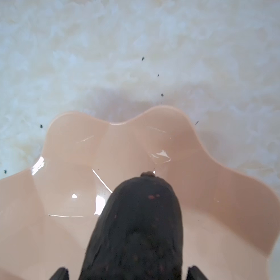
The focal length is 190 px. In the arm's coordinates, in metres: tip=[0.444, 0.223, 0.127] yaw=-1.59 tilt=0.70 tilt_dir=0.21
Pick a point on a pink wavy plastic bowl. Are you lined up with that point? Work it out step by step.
Pink wavy plastic bowl: pixel (237, 210)
Where the gripper would land if lowered straight down: (123, 276)
Error right in the picture ≈ 0.080 m
Error up in the picture ≈ 0.030 m
Picture right, in the arm's axes = (cos(yaw), sin(yaw)) = (cos(-1.59), sin(-1.59)) = (-0.019, -1.000)
Picture up, in the arm's axes = (-sin(yaw), cos(yaw)) = (1.000, -0.019)
Move = error right × picture right + error up × picture up = 0.080 × (-0.019, -1.000) + 0.030 × (1.000, -0.019) = (0.028, -0.081) m
Goal = tip + move = (0.444, 0.223) + (0.028, -0.081) = (0.472, 0.142) m
Length of the move = √(0.028² + (-0.081)²) = 0.086 m
Lined up (within 0.02 m)? 0.086 ≥ 0.02, so no
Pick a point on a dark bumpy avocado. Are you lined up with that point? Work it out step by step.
Dark bumpy avocado: pixel (130, 258)
Where the gripper would land if lowered straight down: (123, 276)
Error right in the picture ≈ 0.006 m
Error up in the picture ≈ 0.011 m
Picture right, in the arm's axes = (cos(yaw), sin(yaw)) = (cos(-1.59), sin(-1.59)) = (-0.019, -1.000)
Picture up, in the arm's axes = (-sin(yaw), cos(yaw)) = (1.000, -0.019)
Move = error right × picture right + error up × picture up = 0.006 × (-0.019, -1.000) + 0.011 × (1.000, -0.019) = (0.011, -0.006) m
Goal = tip + move = (0.444, 0.223) + (0.011, -0.006) = (0.455, 0.217) m
Length of the move = √(0.011² + (-0.006)²) = 0.013 m
Lined up (within 0.02 m)? 0.013 < 0.02, so yes
